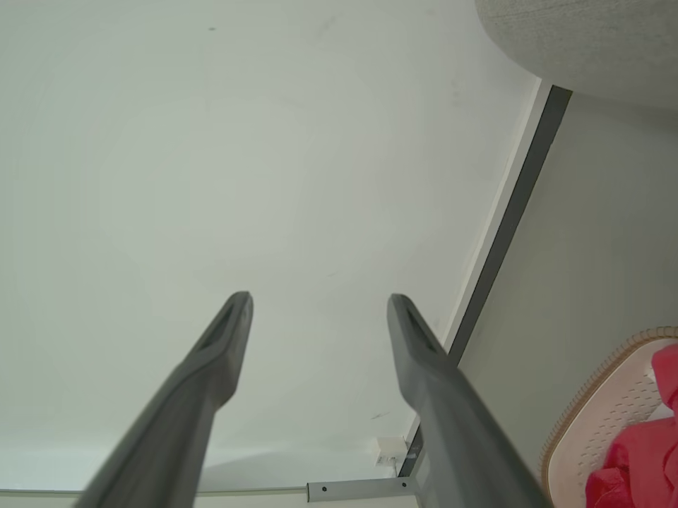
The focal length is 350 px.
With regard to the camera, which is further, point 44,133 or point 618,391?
point 44,133

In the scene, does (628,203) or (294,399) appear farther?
(294,399)

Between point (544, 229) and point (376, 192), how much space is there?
1.068 feet

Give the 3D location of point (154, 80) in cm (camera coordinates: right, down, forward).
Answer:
(-28.0, -26.3, 52.3)

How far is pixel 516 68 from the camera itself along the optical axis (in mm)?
588

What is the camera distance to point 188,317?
73.4cm

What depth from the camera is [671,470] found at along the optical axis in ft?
0.986

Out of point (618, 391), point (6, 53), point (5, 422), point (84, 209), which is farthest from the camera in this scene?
point (5, 422)

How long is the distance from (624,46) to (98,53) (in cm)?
61.6

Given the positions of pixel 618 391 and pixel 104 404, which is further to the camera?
pixel 104 404

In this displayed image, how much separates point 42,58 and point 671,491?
0.926 m

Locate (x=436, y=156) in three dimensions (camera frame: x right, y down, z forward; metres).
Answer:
(0.174, -0.174, 0.638)

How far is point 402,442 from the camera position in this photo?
3.357 ft

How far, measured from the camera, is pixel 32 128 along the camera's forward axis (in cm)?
52.4

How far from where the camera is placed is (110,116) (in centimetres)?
53.6

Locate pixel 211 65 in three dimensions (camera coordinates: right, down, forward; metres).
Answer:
(-0.192, -0.283, 0.525)

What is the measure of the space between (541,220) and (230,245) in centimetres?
59.9

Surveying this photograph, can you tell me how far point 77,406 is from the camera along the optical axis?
810 mm

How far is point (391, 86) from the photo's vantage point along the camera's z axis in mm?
575

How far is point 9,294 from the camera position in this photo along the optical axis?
643 millimetres

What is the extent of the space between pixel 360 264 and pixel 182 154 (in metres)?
0.389

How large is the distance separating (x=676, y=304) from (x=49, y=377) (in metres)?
1.187

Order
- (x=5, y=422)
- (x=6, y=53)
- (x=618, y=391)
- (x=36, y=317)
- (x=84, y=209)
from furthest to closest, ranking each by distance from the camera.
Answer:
(x=5, y=422) → (x=36, y=317) → (x=84, y=209) → (x=6, y=53) → (x=618, y=391)
